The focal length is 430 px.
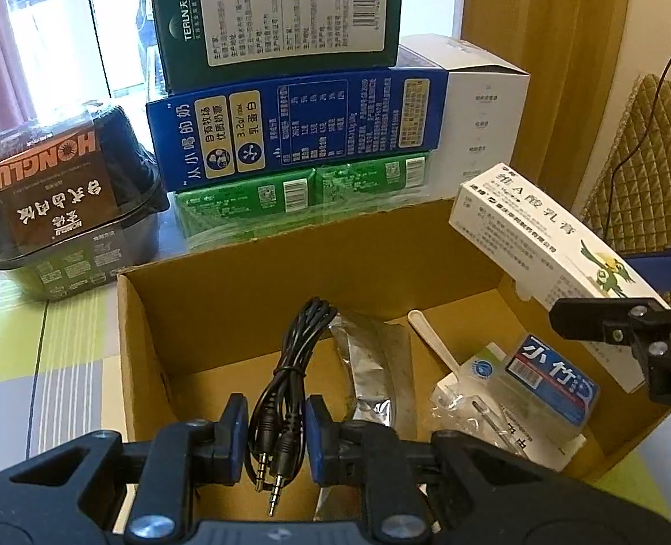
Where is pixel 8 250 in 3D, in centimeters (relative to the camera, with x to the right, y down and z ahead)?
(-28.1, -2.4, 29.2)

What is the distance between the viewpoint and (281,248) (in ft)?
0.890

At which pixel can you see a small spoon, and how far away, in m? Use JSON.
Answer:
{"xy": [431, 331], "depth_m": 0.365}

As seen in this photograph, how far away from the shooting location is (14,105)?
94.5cm

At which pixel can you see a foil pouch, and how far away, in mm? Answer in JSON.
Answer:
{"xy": [374, 365], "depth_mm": 283}

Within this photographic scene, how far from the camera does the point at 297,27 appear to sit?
0.965 ft

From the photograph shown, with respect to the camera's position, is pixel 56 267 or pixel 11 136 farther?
pixel 56 267

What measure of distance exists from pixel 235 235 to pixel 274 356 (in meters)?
0.122

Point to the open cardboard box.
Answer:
(150, 336)

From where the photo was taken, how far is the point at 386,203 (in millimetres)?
435

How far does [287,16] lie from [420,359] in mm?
298

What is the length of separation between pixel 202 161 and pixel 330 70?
0.133 meters

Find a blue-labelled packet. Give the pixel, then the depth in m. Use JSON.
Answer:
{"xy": [552, 382], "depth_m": 0.279}

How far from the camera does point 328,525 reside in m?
0.059

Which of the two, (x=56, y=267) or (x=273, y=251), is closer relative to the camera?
(x=273, y=251)

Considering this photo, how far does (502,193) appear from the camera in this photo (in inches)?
7.64

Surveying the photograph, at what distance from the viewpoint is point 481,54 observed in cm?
43.7

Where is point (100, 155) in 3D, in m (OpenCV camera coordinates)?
(-0.193, -0.102, 0.310)

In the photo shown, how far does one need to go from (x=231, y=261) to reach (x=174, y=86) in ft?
0.496

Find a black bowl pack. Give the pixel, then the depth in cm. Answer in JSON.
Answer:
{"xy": [64, 204], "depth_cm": 30.6}

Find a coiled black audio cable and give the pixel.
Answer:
(282,382)

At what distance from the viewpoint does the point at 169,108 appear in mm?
298
